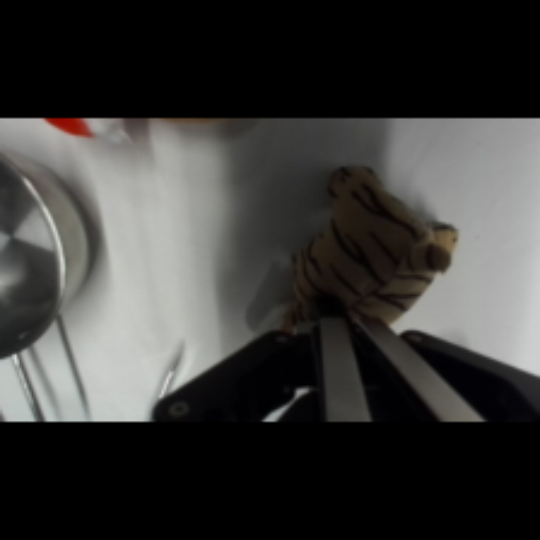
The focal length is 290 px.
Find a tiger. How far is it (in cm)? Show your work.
Location: (374, 256)
Opposite edges: (311, 242), (420, 293)
Size in the image = sqrt((420 - 311)^2 + (293 - 242)^2) = 120 px
Actual size: about 6.5 cm
Distance from the camera = focal length * actual size / size in the image = 290 * 6.5 / 120 = 15.7 cm
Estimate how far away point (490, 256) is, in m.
0.212
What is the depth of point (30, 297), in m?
0.206
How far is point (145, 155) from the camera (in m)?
0.188
